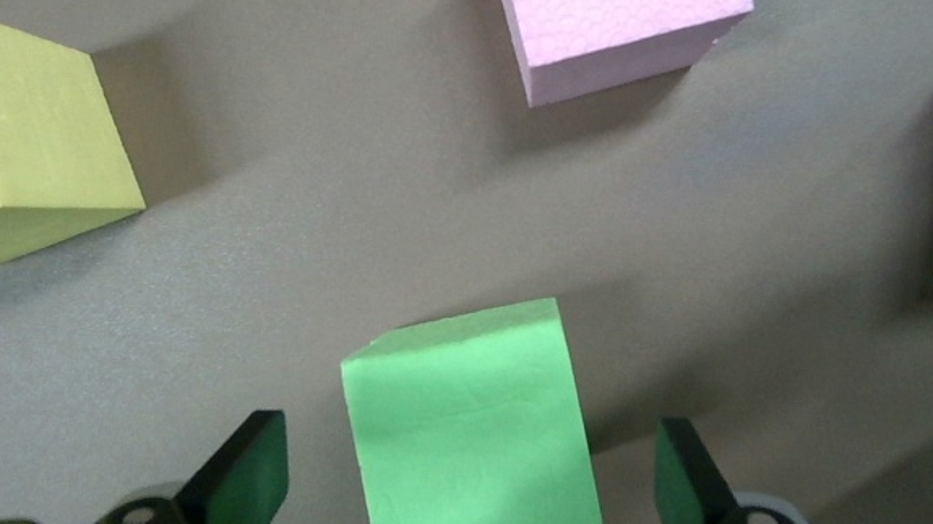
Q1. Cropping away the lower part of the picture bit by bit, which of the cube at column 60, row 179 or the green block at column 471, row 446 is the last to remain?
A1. the cube

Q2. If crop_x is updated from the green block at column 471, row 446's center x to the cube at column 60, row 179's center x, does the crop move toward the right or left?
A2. left

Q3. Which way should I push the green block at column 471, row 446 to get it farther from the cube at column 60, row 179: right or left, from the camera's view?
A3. right

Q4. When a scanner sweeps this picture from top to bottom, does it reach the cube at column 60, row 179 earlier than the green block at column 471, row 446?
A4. yes

